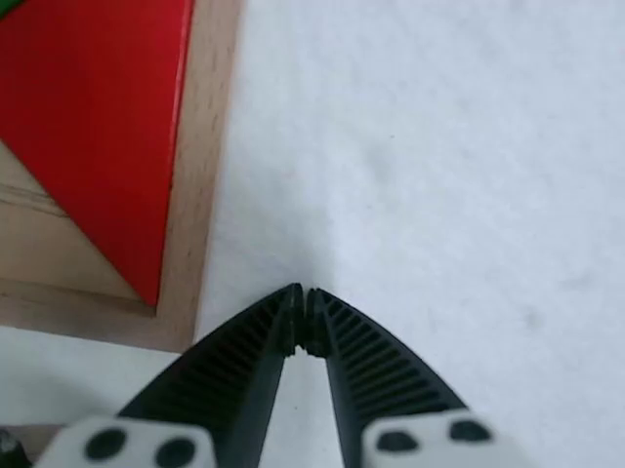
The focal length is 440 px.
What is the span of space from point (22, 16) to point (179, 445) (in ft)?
0.306

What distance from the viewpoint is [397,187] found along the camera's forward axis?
4.76 inches

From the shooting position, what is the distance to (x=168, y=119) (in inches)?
3.99

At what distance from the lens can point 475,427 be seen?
0.075 meters

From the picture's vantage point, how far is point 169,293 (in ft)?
0.378

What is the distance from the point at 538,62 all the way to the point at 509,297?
0.065 m

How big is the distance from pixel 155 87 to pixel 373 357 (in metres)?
0.076

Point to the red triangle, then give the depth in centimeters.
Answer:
(88, 127), 10.1 centimeters

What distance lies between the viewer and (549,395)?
0.147m

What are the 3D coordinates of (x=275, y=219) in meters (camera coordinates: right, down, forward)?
(-0.009, -0.002, 0.123)

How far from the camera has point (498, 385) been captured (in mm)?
145

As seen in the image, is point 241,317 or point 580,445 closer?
point 241,317

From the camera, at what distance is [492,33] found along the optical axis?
0.341 feet

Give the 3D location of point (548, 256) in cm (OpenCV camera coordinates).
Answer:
(6.8, 0.8, 12.6)

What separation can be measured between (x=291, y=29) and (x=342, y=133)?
0.090ft

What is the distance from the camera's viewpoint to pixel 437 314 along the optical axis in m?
0.133

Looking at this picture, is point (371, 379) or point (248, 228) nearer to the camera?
point (371, 379)

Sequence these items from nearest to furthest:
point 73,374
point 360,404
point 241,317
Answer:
point 360,404 < point 241,317 < point 73,374
